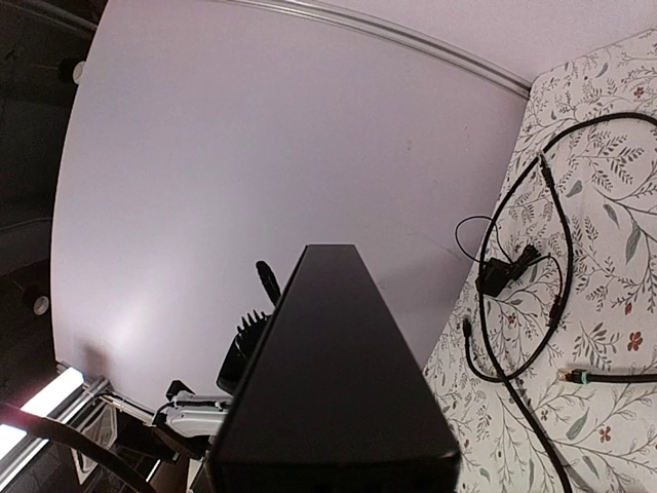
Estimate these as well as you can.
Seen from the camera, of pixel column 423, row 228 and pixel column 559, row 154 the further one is pixel column 423, row 228.
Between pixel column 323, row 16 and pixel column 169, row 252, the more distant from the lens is pixel column 169, row 252.
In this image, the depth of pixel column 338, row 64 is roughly 58.8 cm.
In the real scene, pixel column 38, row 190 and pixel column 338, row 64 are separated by 266.2 cm, point to point.
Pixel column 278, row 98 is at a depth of 60.7 cm.
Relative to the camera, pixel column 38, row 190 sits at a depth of 201.5 cm.
